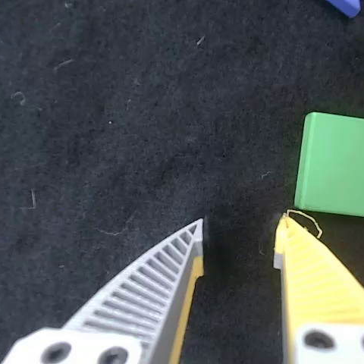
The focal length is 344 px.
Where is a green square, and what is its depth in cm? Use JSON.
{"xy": [349, 164], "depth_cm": 12.2}
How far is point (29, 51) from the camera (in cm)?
12.2
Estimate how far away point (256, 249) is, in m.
0.13
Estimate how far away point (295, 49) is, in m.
0.13
